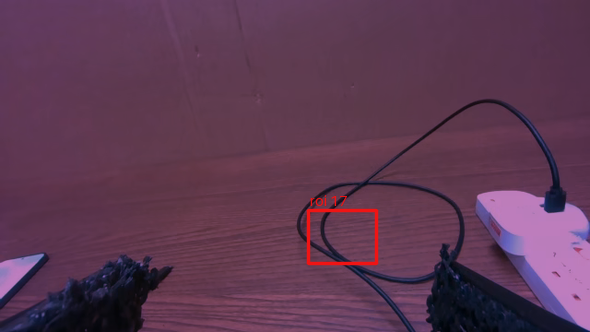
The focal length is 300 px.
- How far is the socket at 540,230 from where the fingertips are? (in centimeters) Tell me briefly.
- Around 26.9cm to the socket at 540,230.
